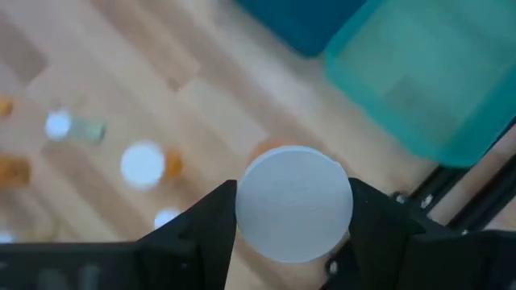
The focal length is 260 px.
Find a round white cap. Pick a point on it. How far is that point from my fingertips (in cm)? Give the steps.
Where the fingertips would meet: pixel (287, 190), depth ≈ 10.9 cm
Round white cap: pixel (294, 197), depth ≈ 9.5 cm
Forward = object depth - fingertip depth = 9.5 - 10.9 = -1.4 cm
Right of the fingertips ≈ 0.1 cm
Down from the fingertips ≈ 0.0 cm
Straight-line distance = √(forward² + right² + down²) = √((-1.4)² + 0.1² + 0.0²) = 1.4 cm
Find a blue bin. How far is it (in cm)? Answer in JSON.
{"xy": [422, 63], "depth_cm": 32.7}
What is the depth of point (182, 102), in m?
0.331
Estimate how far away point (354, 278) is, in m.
0.292
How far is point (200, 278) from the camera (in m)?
0.063
